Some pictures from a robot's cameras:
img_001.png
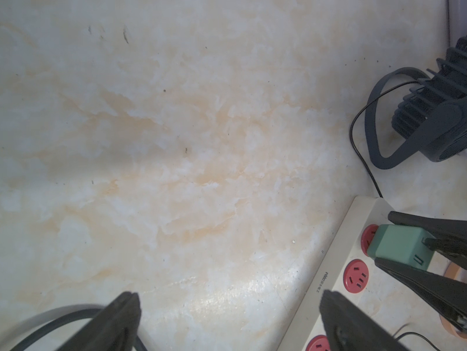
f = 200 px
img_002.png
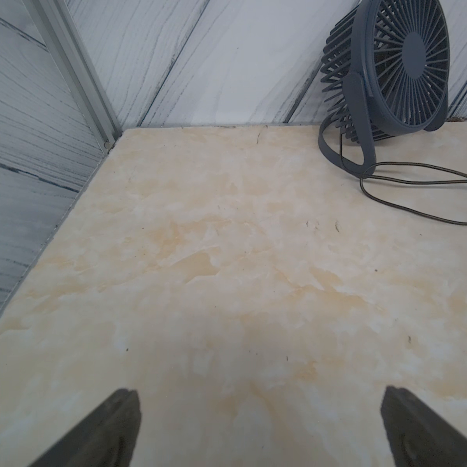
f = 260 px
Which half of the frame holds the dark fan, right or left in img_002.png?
Right
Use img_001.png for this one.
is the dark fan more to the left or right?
Right
